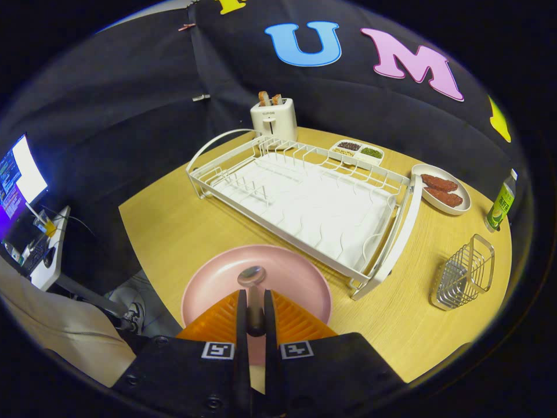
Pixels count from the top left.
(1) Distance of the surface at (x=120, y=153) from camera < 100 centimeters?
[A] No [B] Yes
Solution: [B] Yes
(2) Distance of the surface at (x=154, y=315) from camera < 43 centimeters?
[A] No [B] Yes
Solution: [A] No
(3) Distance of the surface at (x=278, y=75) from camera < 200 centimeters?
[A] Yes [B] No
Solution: [A] Yes
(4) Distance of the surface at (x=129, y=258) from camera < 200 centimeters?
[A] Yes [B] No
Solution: [A] Yes
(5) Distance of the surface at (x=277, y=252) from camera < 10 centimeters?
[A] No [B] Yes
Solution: [A] No
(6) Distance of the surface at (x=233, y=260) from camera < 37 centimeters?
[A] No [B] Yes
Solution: [B] Yes
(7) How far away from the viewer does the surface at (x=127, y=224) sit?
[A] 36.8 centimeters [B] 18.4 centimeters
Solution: [A] 36.8 centimeters
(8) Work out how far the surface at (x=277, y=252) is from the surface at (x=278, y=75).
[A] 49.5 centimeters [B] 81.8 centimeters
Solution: [B] 81.8 centimeters
